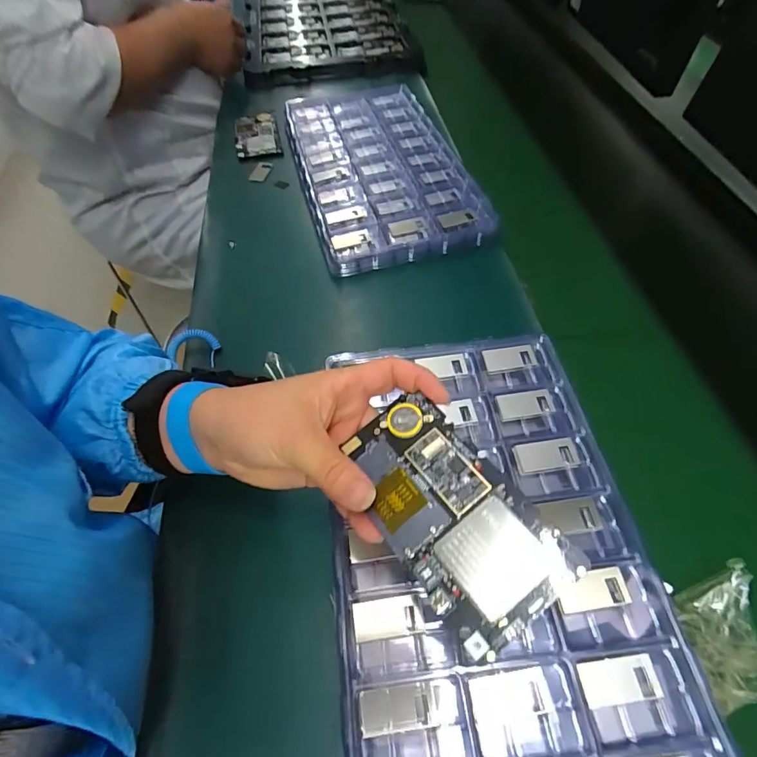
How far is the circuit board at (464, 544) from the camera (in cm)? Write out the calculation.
Opposite edges: (362, 428), (535, 618)
Actual span ≈ 12.8 cm
Apparent span = √((535 − 362)² + (618 − 428)²) = 257 px
Focal length ≈ 440 px
Distance from the camera = focal length × actual span / apparent span = 440 × 12.8 / 257 = 21.9 cm
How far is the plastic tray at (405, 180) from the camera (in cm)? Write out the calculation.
Opposite edges: (369, 89), (410, 263)
Actual span ≈ 24.7 cm
Apparent span = √((410 − 369)² + (263 − 89)²) = 179 px
Distance from the camera = focal length × actual span / apparent span = 440 × 24.7 / 179 = 60.7 cm
